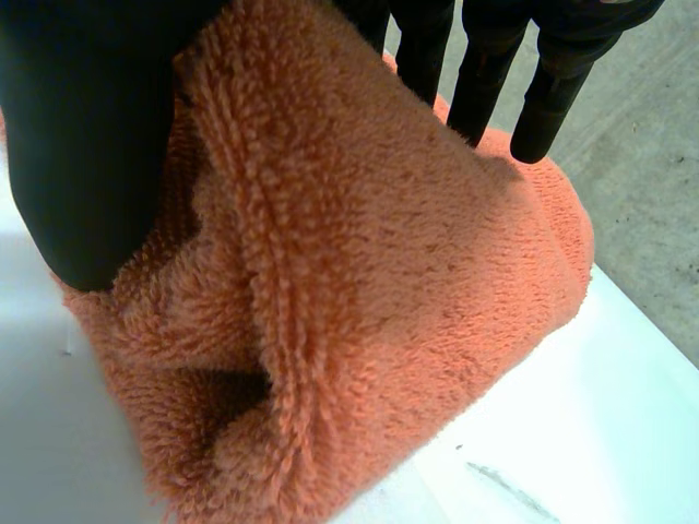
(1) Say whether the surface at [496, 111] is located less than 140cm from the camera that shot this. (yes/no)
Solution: yes
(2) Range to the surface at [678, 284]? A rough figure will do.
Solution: 52cm
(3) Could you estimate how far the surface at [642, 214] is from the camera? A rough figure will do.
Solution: 54cm
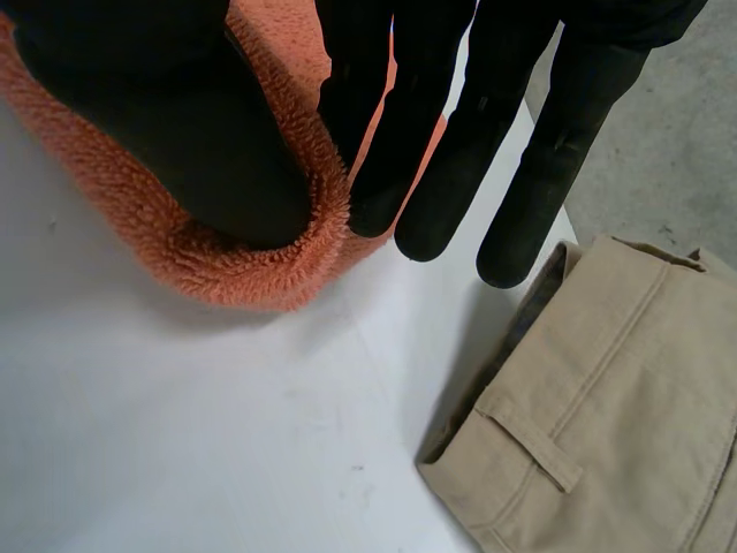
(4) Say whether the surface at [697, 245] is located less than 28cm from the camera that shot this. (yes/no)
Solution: no
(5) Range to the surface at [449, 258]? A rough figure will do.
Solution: 30cm
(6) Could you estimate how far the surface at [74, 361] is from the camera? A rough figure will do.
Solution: 12cm
